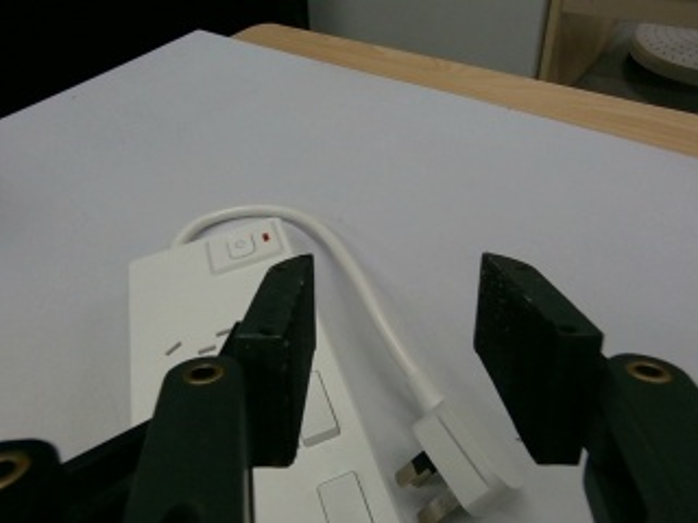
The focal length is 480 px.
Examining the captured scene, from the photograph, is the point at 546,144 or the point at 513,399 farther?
the point at 546,144

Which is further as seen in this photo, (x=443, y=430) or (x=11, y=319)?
(x=11, y=319)

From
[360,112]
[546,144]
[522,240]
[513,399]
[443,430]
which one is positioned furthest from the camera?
[360,112]

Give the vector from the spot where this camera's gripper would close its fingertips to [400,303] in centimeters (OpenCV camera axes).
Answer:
(1.6, 1.5, 13.1)

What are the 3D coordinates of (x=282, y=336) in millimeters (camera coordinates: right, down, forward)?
(-11, 12, 76)

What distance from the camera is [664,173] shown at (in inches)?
11.50

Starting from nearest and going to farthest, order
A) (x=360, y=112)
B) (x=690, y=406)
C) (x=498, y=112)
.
(x=690, y=406) → (x=498, y=112) → (x=360, y=112)

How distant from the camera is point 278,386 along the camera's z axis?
7.5 centimetres

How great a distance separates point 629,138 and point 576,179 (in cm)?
9.4

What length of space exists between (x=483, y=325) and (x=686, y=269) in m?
0.200

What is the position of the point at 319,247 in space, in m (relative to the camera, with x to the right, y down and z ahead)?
(-0.017, -0.008, 0.280)

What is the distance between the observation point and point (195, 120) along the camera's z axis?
0.409m

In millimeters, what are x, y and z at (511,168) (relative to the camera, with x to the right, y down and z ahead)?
(108, -62, 313)

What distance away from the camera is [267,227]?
25.8 cm

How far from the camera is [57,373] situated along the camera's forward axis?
23.6cm

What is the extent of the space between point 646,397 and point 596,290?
19.4 cm

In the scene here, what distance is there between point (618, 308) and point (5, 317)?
0.326 meters

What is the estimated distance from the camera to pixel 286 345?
0.076m

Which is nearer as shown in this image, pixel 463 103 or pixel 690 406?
pixel 690 406

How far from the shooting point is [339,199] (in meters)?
0.311

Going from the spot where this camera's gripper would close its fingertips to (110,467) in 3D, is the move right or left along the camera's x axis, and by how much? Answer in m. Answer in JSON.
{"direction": "left", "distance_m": 0.043}

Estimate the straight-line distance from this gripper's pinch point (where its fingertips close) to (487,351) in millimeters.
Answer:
26

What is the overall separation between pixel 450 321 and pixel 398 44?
144.8 cm

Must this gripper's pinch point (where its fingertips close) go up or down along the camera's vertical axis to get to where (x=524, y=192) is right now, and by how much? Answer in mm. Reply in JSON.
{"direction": "up", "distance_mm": 49}

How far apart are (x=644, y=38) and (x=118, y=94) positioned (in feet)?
5.592

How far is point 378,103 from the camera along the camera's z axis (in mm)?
397

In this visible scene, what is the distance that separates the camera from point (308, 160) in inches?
13.64
